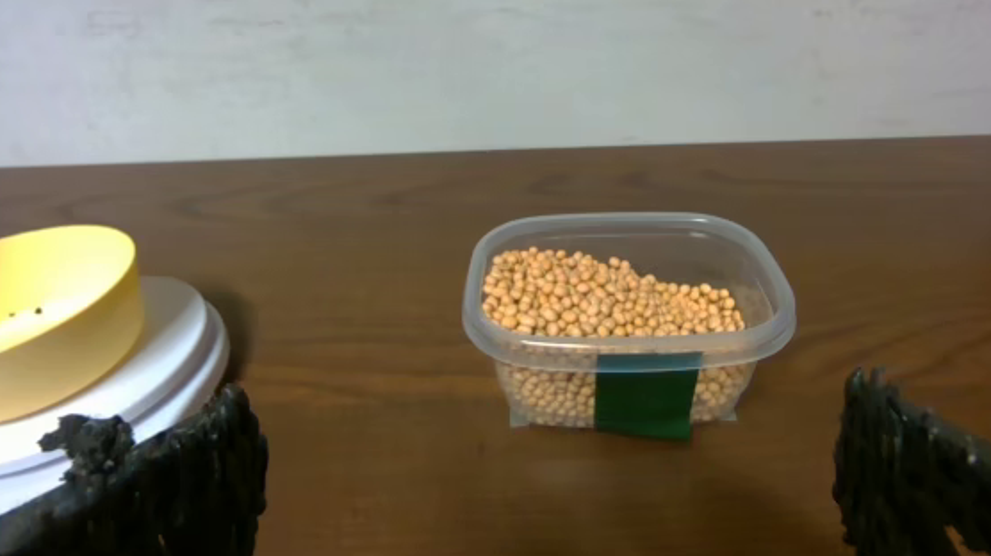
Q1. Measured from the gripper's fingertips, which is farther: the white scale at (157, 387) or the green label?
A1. the white scale

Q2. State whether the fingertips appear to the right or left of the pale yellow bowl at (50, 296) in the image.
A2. right

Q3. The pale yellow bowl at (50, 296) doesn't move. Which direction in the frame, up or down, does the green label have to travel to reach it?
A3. up

